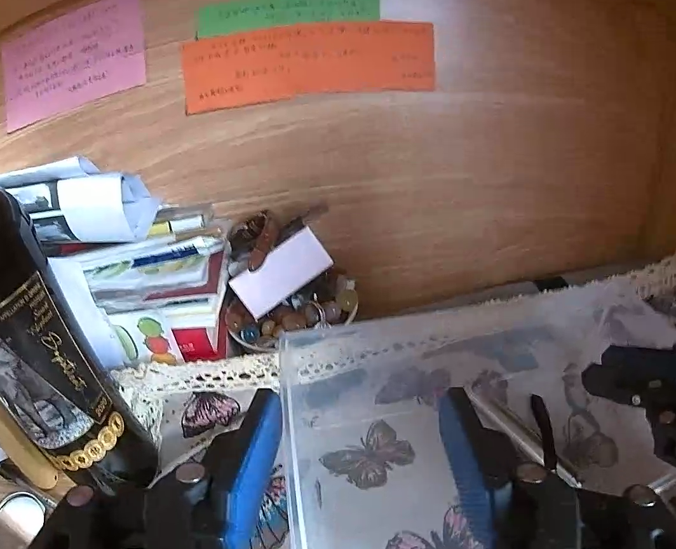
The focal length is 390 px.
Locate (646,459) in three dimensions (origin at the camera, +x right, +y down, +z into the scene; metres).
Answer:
(0.210, 0.124, 0.182)

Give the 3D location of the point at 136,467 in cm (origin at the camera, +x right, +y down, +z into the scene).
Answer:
(-13.5, 12.4, 21.1)

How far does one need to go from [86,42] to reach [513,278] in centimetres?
48.3

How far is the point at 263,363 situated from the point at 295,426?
50 millimetres

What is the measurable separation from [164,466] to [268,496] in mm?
85

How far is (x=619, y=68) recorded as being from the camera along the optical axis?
0.301 m

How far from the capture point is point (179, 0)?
0.755 ft

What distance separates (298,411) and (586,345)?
250 mm

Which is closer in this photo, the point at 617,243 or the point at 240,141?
the point at 240,141

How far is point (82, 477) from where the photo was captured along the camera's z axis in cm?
18.2

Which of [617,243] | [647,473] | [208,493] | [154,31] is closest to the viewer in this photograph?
[208,493]

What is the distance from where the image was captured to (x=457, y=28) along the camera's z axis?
0.905 ft

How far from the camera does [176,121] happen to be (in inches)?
11.06

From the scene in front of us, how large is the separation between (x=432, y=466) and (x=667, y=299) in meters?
0.336

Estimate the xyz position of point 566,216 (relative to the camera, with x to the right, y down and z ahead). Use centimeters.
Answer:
(25.5, -6.9, 38.3)

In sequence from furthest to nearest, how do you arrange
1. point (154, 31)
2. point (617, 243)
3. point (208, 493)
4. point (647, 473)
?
point (617, 243) → point (154, 31) → point (647, 473) → point (208, 493)

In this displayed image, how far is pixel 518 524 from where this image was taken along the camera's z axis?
55 mm

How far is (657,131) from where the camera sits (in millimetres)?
339

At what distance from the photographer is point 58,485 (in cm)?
21.3

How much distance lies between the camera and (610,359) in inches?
6.54

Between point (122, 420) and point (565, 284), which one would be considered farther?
point (565, 284)

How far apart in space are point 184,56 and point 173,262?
168mm
